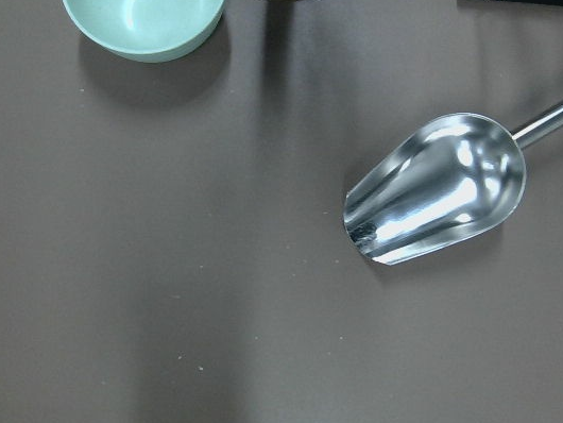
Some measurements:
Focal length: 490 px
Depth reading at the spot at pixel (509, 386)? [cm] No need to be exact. Around 40 cm.
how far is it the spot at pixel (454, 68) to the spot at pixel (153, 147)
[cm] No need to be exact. Around 28 cm.
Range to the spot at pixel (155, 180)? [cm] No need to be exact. Around 43 cm.
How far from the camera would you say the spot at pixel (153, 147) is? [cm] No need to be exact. Around 44 cm.
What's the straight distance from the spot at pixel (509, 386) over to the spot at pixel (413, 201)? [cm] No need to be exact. Around 17 cm.
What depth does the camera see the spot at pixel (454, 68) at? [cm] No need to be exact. Around 45 cm.
